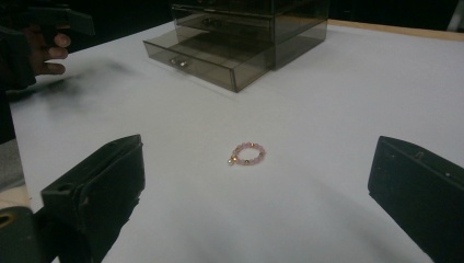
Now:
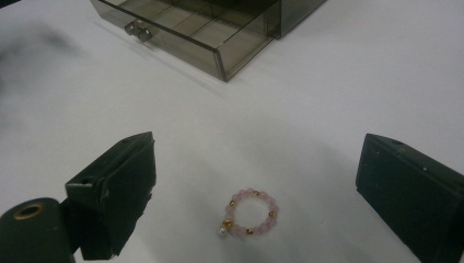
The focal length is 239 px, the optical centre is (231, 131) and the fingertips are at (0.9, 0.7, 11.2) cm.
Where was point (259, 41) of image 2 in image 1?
[260, 70]
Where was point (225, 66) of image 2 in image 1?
[237, 82]
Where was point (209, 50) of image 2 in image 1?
[227, 69]
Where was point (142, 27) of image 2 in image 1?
[181, 60]
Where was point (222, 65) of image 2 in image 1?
[235, 80]
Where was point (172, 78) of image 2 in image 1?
[199, 91]
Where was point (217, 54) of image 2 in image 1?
[232, 72]
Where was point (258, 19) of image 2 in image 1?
[261, 55]
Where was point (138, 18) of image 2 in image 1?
[179, 53]
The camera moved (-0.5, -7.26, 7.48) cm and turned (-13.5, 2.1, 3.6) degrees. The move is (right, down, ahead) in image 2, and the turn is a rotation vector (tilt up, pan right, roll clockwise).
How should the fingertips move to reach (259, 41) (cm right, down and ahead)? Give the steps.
In image 1: (260, 70)
Lens distortion: small
With the camera's turn undone = (260, 70) rotated by (13.5, -2.1, -3.6) degrees = (247, 4)
Disparity in y = 4 − 41 = -37 px
Pixels from centre = 4 − 131 = -127 px
Depth = (focal length × move down − pixels from centre × move ahead) ÷ disparity = (239 × (-7.26) − (-127) × 7.48) ÷ (-37) = (-1735.14 − (-949.96)) ÷ (-37) = -785.18 ÷ (-37) = 21.2 cm
Right of the camera = (x − centre x) × depth ÷ focal length = (259 − 231) × 21.2 ÷ 239 = 2.5 cm
Down from the camera = (y − centre y) × depth ÷ focal length = (41 − 131) × 21.2 ÷ 239 = -8.0 cm
From the fingertips = (right, down, depth) − fingertips = (2.5, -8.0, 21.2) − (0.9, 0.7, 11.2) = (1.6, -8.7, 10.0) cm
Would the fingertips close on that exact spot? no
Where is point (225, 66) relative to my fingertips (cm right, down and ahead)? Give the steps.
In image 1: (237, 82)
Lens distortion: small
With the camera's turn undone = (237, 82) rotated by (13.5, -2.1, -3.6) degrees = (223, 19)
Disparity in y = 19 − 66 = -47 px
Pixels from centre = 19 − 131 = -112 px
Depth = (focal length × move down − pixels from centre × move ahead) ÷ disparity = (239 × (-7.26) − (-112) × 7.48) ÷ (-47) = (-1735.14 − (-837.76)) ÷ (-47) = -897.38 ÷ (-47) = 19.1 cm
Right of the camera = (x − centre x) × depth ÷ focal length = (225 − 231) × 19.1 ÷ 239 = -0.5 cm
Down from the camera = (y − centre y) × depth ÷ focal length = (66 − 131) × 19.1 ÷ 239 = -5.2 cm
From the fingertips = (right, down, depth) − fingertips = (-0.5, -5.2, 19.1) − (0.9, 0.7, 11.2) = (-1.4, -5.9, 7.9) cm
Would the fingertips close on that exact spot? no
